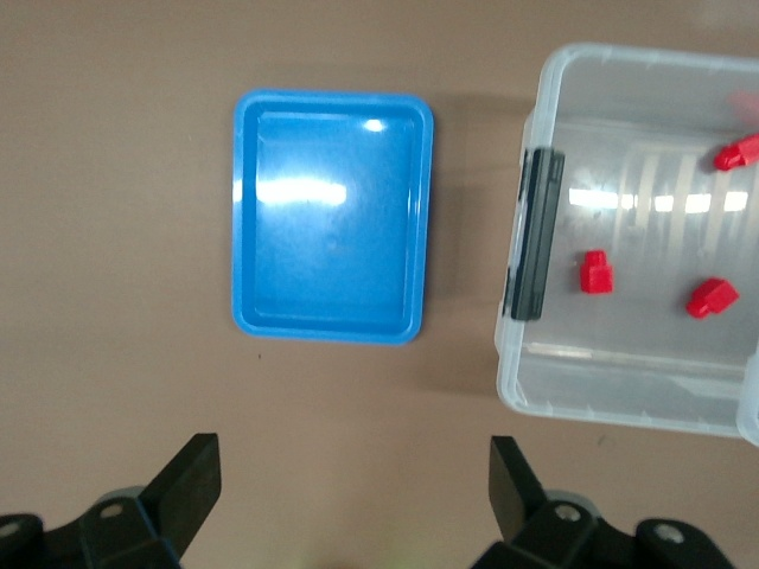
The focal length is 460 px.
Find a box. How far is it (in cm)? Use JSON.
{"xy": [629, 125], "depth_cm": 61.0}
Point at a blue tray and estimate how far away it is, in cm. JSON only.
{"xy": [330, 177], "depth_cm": 63.5}
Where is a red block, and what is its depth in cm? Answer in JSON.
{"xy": [715, 295], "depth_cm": 60.4}
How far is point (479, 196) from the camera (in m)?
0.632
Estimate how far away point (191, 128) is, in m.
0.633
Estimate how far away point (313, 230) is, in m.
0.646
